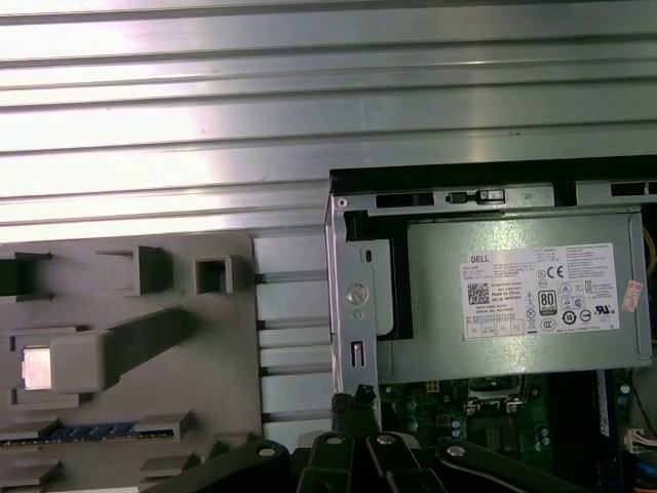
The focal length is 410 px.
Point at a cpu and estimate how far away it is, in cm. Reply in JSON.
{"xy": [37, 368], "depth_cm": 32.8}
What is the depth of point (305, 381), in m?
0.351
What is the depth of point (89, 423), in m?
0.341
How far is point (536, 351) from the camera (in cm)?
19.7
